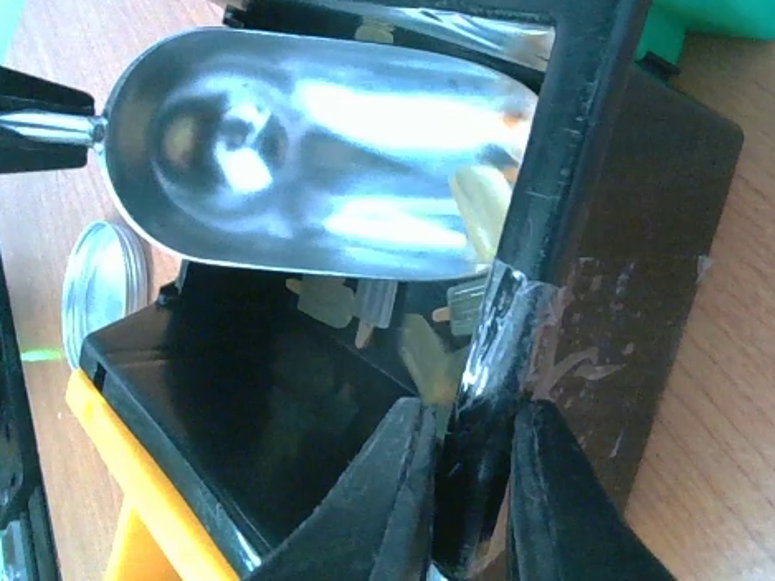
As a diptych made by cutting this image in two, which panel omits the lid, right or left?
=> Right.
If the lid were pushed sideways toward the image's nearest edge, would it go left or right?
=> Left.
